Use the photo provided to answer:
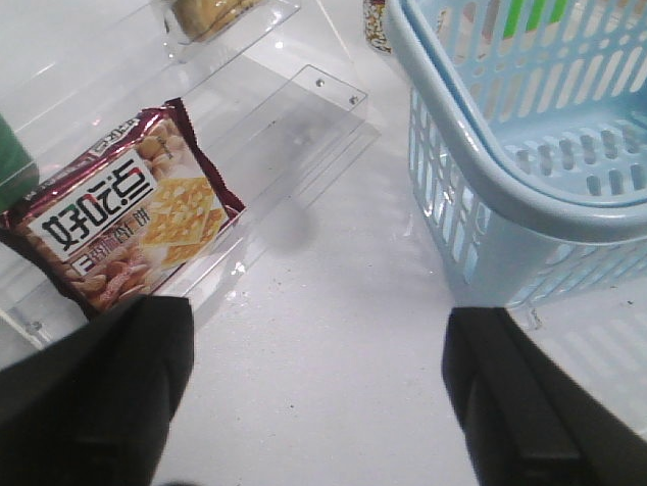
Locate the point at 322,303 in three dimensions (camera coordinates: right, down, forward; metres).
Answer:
(0.000, 0.049, 0.406)

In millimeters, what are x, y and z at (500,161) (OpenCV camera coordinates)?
(85, -39, 240)

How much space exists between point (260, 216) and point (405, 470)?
23.5 cm

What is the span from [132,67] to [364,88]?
0.873ft

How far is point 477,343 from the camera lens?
96 mm

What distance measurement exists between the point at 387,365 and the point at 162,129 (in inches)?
9.28

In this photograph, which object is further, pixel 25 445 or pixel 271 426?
pixel 271 426

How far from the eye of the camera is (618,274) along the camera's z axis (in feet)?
1.230

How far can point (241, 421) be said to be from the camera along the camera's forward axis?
36.2cm

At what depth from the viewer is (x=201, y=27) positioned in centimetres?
39.6

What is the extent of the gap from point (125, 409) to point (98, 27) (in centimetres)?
65.7

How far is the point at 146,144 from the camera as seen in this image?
1.124 feet

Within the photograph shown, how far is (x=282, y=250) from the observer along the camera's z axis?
1.424 ft

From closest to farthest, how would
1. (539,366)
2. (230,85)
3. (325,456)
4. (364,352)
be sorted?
(539,366) → (325,456) → (364,352) → (230,85)

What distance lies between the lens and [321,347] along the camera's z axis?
1.271ft

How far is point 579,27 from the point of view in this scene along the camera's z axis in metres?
0.398

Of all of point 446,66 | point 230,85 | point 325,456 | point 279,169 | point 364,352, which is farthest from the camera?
point 230,85

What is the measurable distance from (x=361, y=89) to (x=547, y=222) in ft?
1.151

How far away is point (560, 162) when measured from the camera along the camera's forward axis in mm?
463

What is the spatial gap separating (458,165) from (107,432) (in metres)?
0.221

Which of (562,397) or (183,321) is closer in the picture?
(562,397)

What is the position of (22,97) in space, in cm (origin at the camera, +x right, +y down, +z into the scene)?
(-32.7, -15.8, 54.3)

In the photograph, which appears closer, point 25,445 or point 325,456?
point 25,445
